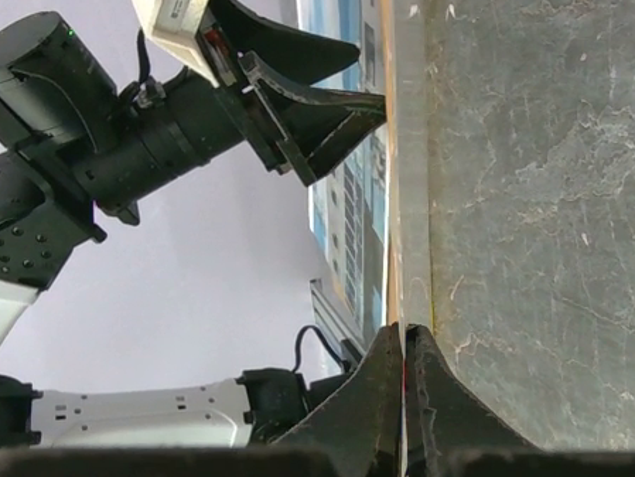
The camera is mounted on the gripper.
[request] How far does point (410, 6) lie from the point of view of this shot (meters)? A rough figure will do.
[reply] 0.38 m
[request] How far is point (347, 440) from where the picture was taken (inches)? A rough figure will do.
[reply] 3 in
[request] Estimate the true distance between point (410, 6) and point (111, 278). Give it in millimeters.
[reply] 680 mm
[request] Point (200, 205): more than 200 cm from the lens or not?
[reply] no
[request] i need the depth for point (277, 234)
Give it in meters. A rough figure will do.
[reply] 0.97 m
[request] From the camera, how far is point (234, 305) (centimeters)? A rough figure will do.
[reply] 98 cm
